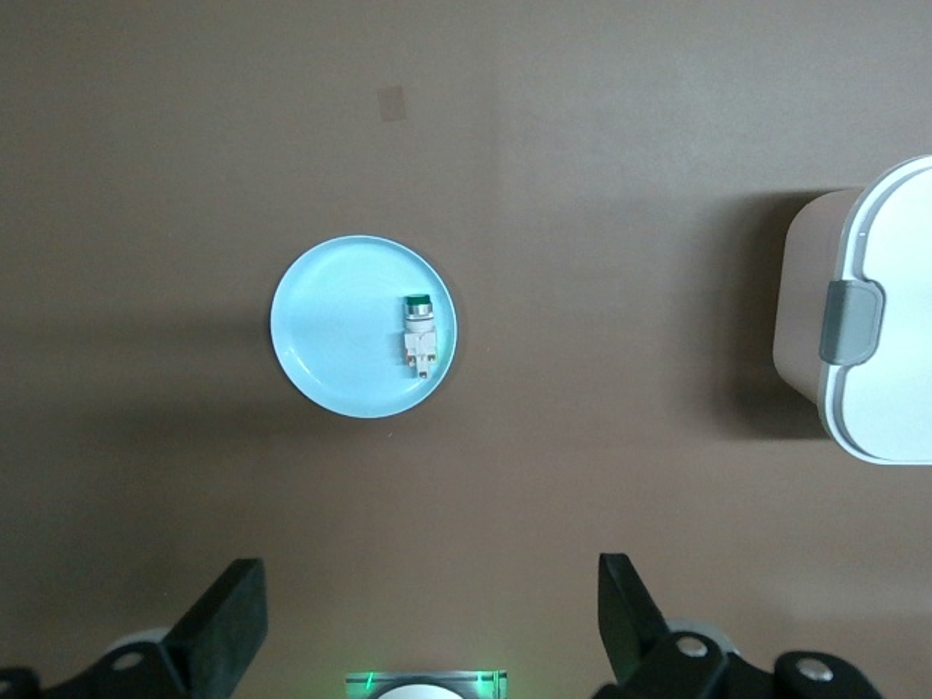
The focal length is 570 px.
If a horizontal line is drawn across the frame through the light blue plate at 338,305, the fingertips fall below it.
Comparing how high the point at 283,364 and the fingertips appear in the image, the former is higher.
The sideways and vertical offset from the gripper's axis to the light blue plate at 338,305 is 123 mm left and 77 mm up.
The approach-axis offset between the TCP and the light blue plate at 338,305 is 411 mm.
